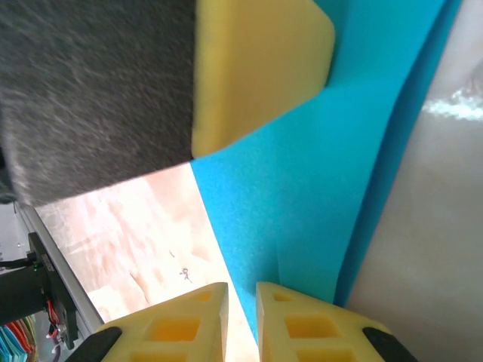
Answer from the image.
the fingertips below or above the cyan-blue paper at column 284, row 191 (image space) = below
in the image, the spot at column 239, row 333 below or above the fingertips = below
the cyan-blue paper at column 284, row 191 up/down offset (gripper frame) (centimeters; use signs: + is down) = -3.3
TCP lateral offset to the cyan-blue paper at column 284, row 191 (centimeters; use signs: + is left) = -1.2
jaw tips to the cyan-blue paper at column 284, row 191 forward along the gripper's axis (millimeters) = 7
